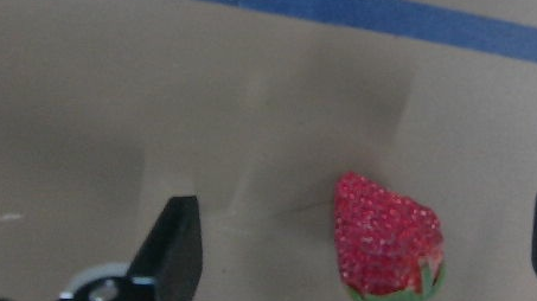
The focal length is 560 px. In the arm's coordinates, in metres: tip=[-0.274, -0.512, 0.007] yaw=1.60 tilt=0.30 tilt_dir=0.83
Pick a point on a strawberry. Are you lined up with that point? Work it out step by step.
Strawberry: pixel (388, 236)
Going straight down, the gripper lands at: (364, 210)
Gap right in the image ≈ 0.002 m
Gap up in the image ≈ 0.004 m
Image right, in the arm's axes = (cos(yaw), sin(yaw)) = (cos(1.60), sin(1.60)) = (-0.029, 1.000)
Image up, in the arm's axes = (-sin(yaw), cos(yaw)) = (-1.000, -0.029)
Move = gap right × image right + gap up × image up = 0.002 × (-0.029, 1.000) + 0.004 × (-1.000, -0.029) = (-0.004, 0.002) m
Target = tip + move = (-0.274, -0.512) + (-0.004, 0.002) = (-0.278, -0.510) m
Length of the move = √((-0.004)² + 0.002²) = 0.004 m
Lined up (within 0.02 m)? 0.004 < 0.02, so yes
